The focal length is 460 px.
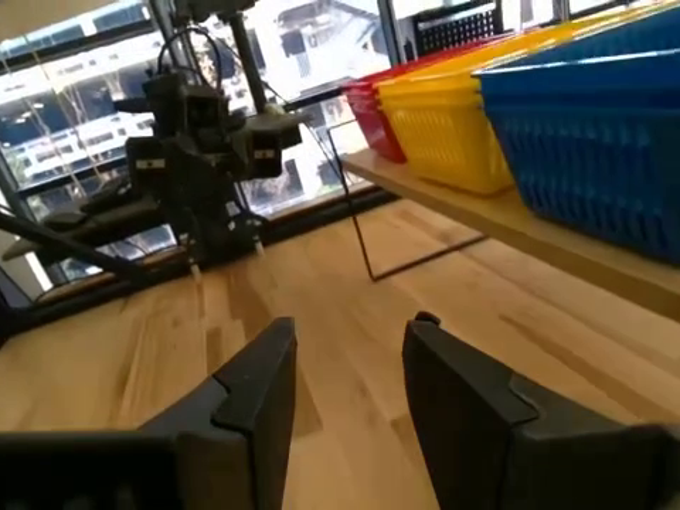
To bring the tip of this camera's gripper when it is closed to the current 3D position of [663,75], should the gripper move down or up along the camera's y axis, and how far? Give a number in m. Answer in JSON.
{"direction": "up", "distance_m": 0.072}

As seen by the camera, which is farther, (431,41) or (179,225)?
(431,41)

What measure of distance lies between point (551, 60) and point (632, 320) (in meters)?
0.24

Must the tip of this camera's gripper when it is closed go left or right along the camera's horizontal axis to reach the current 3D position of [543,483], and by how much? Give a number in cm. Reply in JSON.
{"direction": "right", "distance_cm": 2.1}

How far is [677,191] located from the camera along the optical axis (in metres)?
0.15

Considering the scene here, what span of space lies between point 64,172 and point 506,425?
4001 millimetres

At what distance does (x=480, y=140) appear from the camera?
255 mm

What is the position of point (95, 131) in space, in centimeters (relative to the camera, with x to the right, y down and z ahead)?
(-186.8, -94.8, 338.8)

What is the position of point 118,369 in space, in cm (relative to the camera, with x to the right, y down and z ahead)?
(-25.0, 12.9, 50.0)

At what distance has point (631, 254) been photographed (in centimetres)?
17.8

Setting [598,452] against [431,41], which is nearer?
[598,452]

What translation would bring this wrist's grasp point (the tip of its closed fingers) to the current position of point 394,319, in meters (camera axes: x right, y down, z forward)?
(0.050, 0.044, 0.349)

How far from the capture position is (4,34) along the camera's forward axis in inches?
119.45

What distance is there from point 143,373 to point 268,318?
146mm

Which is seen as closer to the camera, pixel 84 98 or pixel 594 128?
pixel 594 128

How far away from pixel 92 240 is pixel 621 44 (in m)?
1.05

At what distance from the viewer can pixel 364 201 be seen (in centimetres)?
79.8

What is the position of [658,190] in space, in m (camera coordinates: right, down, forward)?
(0.105, -0.021, 0.159)

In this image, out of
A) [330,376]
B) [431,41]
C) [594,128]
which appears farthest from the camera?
[431,41]

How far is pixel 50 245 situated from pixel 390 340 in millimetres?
565

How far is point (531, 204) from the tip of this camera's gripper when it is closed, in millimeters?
153

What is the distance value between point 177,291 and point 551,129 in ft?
1.94

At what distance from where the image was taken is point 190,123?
56.3 centimetres

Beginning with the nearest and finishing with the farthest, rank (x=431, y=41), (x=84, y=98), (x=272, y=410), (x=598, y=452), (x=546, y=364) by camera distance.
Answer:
(x=598, y=452) < (x=272, y=410) < (x=546, y=364) < (x=431, y=41) < (x=84, y=98)

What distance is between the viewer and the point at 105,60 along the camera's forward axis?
330.5cm

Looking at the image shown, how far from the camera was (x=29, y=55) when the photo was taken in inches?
123.07

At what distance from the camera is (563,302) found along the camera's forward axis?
0.42 meters
